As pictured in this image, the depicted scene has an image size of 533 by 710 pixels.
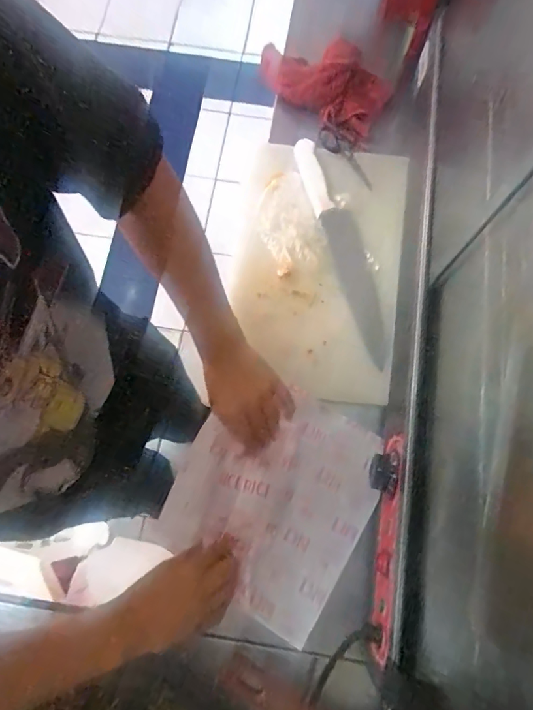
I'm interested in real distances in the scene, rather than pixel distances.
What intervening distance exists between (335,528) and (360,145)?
0.593 m

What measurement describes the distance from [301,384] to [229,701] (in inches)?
14.73

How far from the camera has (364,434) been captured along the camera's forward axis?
62.3 cm

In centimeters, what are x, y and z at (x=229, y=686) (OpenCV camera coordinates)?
(-4.2, 37.4, 51.1)

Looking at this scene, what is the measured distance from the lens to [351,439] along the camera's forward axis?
621 mm

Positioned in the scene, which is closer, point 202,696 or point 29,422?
point 29,422

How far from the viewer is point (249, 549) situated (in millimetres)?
564

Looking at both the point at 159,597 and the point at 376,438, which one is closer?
the point at 159,597

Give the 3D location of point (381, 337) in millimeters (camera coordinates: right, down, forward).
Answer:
(164, -25, 645)

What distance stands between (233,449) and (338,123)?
21.93 inches

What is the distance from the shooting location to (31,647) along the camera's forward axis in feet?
1.382

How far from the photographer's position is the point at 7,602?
0.582 meters

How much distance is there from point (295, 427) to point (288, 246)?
26.3 centimetres

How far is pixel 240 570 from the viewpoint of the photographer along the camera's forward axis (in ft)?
1.816

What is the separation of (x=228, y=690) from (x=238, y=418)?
302mm

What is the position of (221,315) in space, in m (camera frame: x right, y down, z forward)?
(-0.053, -0.047, 0.542)

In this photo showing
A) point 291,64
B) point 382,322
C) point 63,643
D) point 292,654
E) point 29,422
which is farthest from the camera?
point 291,64

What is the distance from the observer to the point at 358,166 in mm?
719

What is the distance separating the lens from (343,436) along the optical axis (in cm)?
62.1

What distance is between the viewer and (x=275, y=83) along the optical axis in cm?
77.8

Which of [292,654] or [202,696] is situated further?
[292,654]

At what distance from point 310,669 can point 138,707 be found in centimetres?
19.8

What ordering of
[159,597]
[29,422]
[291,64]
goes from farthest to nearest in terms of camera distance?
[291,64], [159,597], [29,422]
